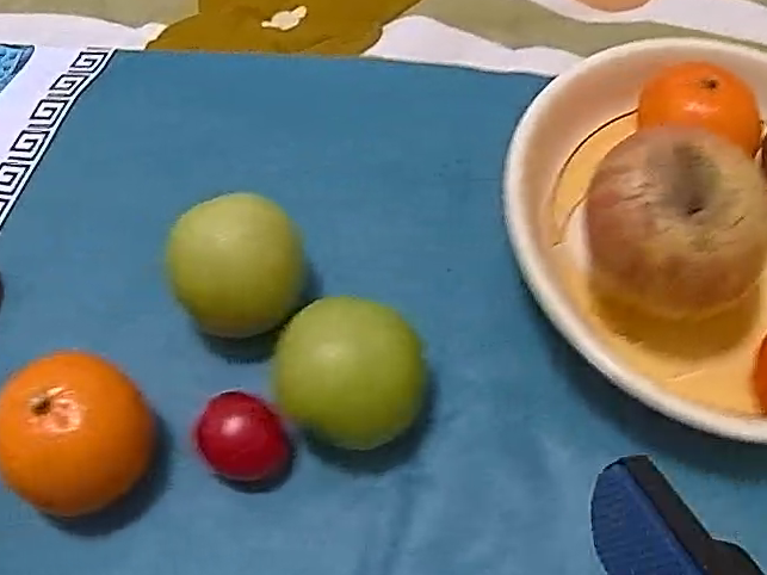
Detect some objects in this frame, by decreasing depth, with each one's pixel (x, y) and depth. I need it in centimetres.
- green apple: [234, 261]; 26.8 cm
- orange fruit: [706, 96]; 26.1 cm
- red radish: [237, 434]; 24.8 cm
- green apple: [350, 371]; 23.1 cm

